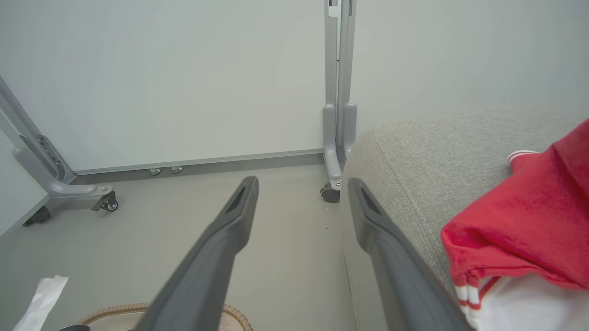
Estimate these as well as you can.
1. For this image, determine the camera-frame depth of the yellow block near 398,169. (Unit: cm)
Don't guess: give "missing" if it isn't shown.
missing
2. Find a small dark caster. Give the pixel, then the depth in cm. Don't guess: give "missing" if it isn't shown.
329,192, 66 cm
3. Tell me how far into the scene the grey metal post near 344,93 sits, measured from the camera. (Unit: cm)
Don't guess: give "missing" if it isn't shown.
around 67 cm
